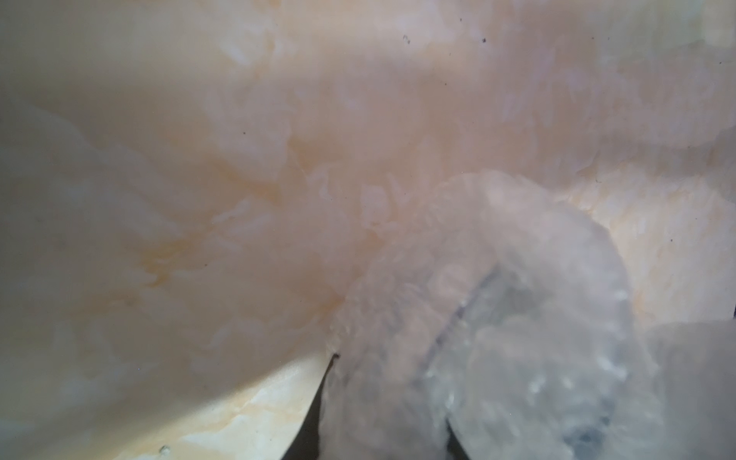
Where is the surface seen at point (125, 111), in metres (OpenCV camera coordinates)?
(-0.067, -0.031, 0.071)

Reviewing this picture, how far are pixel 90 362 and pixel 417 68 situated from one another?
0.473 feet

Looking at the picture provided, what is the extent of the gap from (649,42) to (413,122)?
206 millimetres

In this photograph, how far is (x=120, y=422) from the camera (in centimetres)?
8.3

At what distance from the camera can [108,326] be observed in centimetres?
7.8

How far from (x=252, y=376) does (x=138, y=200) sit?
0.067 metres

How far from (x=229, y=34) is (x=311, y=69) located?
0.025 meters

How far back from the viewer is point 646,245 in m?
0.218

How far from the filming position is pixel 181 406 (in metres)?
0.090

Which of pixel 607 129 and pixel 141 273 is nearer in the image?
pixel 141 273

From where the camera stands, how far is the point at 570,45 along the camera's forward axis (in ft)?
0.463

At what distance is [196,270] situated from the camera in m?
0.085

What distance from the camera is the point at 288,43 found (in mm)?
84

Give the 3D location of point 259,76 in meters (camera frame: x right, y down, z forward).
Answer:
(-0.035, -0.046, 0.082)

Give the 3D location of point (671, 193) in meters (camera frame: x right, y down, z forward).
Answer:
(0.268, -0.030, 0.223)

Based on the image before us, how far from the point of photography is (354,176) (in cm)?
10.1

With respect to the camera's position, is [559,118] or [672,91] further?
[672,91]

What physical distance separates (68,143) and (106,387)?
2.64 inches

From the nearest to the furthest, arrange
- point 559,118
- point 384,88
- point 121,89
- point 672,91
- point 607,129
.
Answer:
point 121,89 → point 384,88 → point 559,118 → point 607,129 → point 672,91

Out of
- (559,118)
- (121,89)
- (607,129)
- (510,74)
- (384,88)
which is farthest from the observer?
(607,129)

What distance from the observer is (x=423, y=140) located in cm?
11.1

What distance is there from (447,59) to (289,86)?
69 millimetres

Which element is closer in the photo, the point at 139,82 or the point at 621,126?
the point at 139,82
